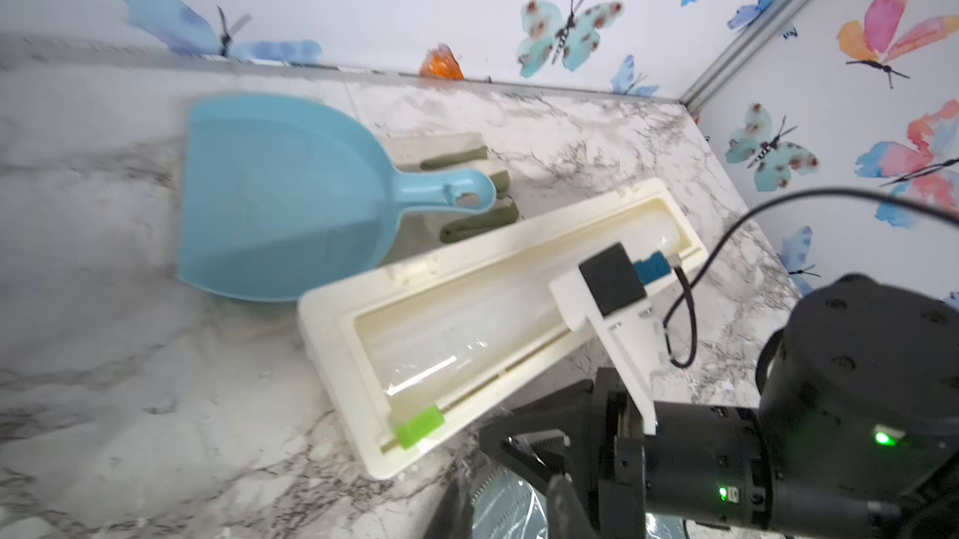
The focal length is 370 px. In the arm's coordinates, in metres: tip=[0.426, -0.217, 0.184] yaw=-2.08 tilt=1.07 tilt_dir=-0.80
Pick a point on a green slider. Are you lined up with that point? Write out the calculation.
Green slider: at (422, 426)
Spot straight below the gripper: (377, 503)
Offset right in the picture ≈ 0.004 m
Offset up in the picture ≈ 0.031 m
Picture right, in the arm's axes = (cos(yaw), sin(yaw)) = (cos(-2.08), sin(-2.08)) = (-0.487, -0.873)
Picture up, in the arm's axes = (-sin(yaw), cos(yaw)) = (0.873, -0.487)
Move = offset right × picture right + offset up × picture up = 0.004 × (-0.487, -0.873) + 0.031 × (0.873, -0.487) = (0.025, -0.019) m
Goal = tip + move = (0.426, -0.217) + (0.025, -0.019) = (0.451, -0.236) m
Length of the move = √(0.025² + (-0.019)²) = 0.031 m
Lined up (within 0.02 m)? 0.031 ≥ 0.02, so no
